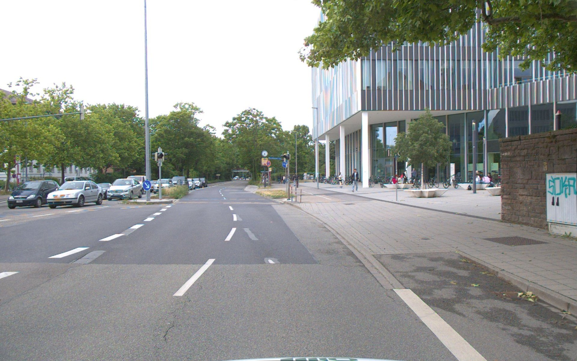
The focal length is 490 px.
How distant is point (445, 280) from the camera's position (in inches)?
284

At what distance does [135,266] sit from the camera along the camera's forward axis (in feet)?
27.5

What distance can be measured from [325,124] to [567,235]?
68768 mm

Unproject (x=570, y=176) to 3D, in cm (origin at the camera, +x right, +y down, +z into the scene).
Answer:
(609, -3, 1066)

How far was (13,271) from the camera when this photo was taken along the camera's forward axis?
25.4ft

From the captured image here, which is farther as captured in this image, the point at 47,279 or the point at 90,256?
the point at 90,256

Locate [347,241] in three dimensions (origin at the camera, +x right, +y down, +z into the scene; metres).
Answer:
(1.34, 1.49, 11.87)

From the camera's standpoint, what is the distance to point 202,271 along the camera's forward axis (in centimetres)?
785

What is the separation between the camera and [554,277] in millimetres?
6991

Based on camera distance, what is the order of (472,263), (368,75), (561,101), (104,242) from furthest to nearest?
(368,75) → (561,101) → (104,242) → (472,263)

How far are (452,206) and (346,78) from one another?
42170mm

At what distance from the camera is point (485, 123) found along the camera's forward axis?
54659mm

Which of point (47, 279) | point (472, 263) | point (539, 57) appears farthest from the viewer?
point (539, 57)

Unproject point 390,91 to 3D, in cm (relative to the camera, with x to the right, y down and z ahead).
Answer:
(1077, -909, 5373)

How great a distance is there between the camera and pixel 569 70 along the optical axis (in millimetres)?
16865

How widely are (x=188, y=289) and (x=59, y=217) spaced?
1456 cm

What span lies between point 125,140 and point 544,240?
7040cm

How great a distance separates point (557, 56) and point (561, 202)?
8.30 m

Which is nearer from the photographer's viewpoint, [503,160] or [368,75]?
[503,160]

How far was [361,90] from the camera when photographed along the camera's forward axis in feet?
176

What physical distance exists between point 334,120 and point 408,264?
61746 mm

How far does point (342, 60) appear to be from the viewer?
32.9 ft

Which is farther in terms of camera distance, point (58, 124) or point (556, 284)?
point (58, 124)
